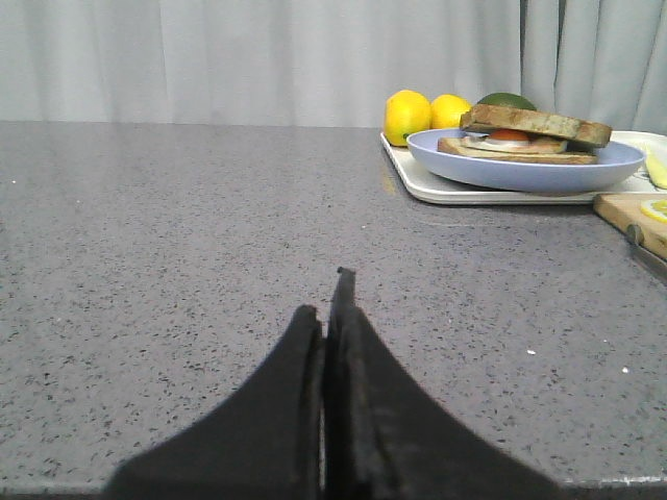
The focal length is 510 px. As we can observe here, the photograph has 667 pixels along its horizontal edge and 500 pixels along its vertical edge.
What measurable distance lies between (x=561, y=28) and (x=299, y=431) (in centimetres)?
81.5

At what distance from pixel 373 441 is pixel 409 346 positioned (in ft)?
0.671

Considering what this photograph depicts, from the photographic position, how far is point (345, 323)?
110mm

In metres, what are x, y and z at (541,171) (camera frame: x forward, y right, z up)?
(0.423, 0.170, 0.046)

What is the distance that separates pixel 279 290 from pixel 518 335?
0.463 feet

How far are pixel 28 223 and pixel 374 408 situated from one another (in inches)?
16.46

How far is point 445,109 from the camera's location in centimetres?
64.5

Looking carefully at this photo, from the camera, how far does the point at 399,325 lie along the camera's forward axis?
0.284 meters

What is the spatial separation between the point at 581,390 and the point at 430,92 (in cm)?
59.2

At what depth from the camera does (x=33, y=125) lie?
29.43 inches

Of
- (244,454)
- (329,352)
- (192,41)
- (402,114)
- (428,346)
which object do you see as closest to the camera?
(244,454)

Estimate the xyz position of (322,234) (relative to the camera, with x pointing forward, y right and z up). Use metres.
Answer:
(0.399, -0.009, -0.006)

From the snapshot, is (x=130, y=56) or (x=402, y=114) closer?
(x=402, y=114)

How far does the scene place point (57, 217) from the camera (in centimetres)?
42.5

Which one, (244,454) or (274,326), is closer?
(244,454)

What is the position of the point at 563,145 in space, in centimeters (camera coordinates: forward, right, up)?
(51.0, 22.7, 8.1)

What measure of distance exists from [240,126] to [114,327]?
528mm

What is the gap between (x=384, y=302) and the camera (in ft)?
1.003

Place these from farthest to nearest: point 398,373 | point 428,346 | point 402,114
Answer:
point 402,114 > point 428,346 > point 398,373

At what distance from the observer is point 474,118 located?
50.1cm

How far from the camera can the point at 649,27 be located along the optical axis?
0.737 metres

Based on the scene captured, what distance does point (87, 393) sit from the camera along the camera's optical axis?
0.231m

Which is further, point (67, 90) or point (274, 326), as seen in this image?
point (67, 90)
